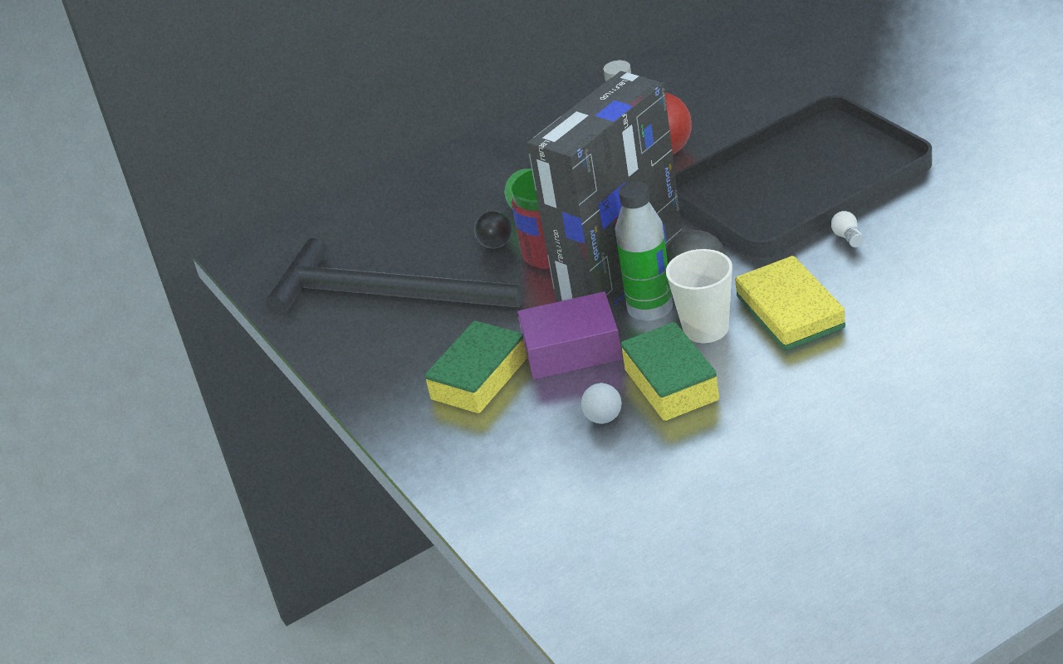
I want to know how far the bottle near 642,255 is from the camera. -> Around 181 centimeters.
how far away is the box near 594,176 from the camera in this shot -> Around 179 centimeters.
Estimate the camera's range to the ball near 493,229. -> Around 198 centimeters.
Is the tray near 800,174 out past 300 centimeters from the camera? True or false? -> False.
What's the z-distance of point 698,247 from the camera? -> Around 185 centimeters.
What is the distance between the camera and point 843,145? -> Around 206 centimeters.
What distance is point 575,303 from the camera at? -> Around 184 centimeters.
